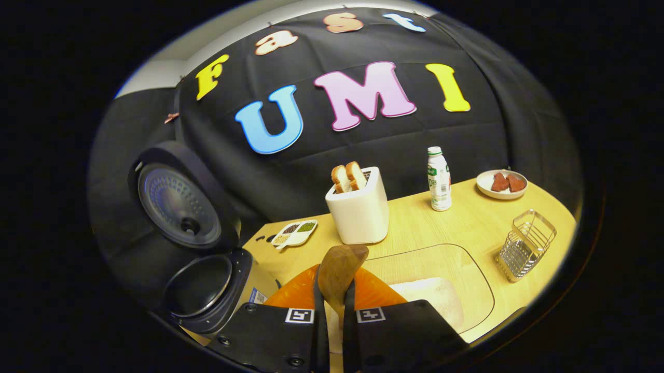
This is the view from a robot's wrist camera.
<question>State how much farther from the camera the spot at pixel (x=332, y=101) is than the spot at pixel (x=356, y=192). In cm, please. Reply in plain English.</question>
<answer>The camera's distance to the spot at pixel (x=332, y=101) is greater than its distance to the spot at pixel (x=356, y=192) by 20.5 cm.</answer>
<question>how far away is the spot at pixel (x=386, y=211) from the camera in this shot
In cm, please. Reply in plain English.</question>
<answer>Measured from the camera, the spot at pixel (x=386, y=211) is 44.0 cm away.</answer>
<question>Range to the spot at pixel (x=313, y=98) in cm? Reply in plain English.</question>
<answer>In this image, the depth of the spot at pixel (x=313, y=98) is roughly 56.6 cm.</answer>
<question>Out of the spot at pixel (x=437, y=265) and the spot at pixel (x=357, y=175), which is closer in? Reply in plain English.</question>
<answer>Comparing the spot at pixel (x=437, y=265) and the spot at pixel (x=357, y=175), the smaller distance from the camera belongs to the spot at pixel (x=437, y=265).</answer>
<question>In this image, is the spot at pixel (x=387, y=217) over 61 cm away from the camera? (Y/N)</question>
<answer>N</answer>
